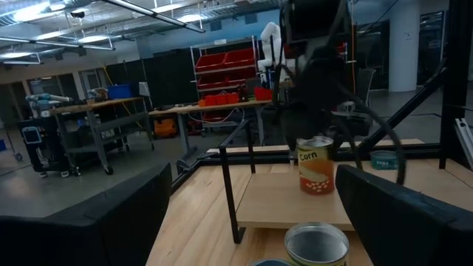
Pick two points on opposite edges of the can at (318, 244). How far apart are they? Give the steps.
Physical size: about 6.7 cm
Endpoints: (284, 244), (348, 244)
Size in pixels = 348 - 284 = 64 px
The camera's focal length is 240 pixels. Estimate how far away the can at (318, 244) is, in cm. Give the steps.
Depth = focal length * physical size / size in pixels = 240 * 6.7 / 64 = 25.1 cm
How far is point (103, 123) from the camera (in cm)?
363.9
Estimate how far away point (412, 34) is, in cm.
402.0
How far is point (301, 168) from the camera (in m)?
0.454
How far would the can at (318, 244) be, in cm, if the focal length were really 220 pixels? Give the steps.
Depth = focal length * physical size / size in pixels = 220 * 6.7 / 64 = 23.0 cm
